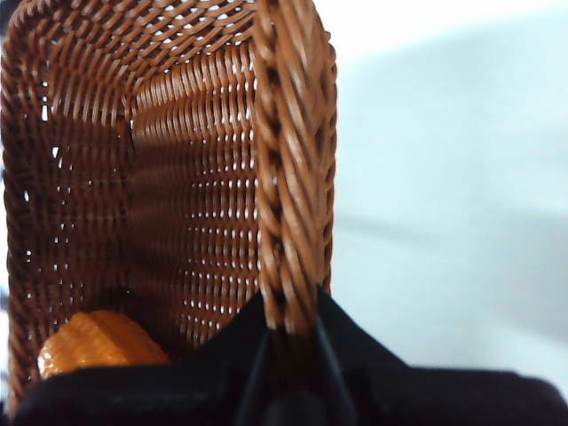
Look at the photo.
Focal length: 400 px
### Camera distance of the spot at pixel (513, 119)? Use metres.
Around 0.264 meters.

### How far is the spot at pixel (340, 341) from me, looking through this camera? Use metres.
Around 0.091 meters.

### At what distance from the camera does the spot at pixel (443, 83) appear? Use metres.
Around 0.299 meters.

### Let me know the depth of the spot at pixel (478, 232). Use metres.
Around 0.261 meters.

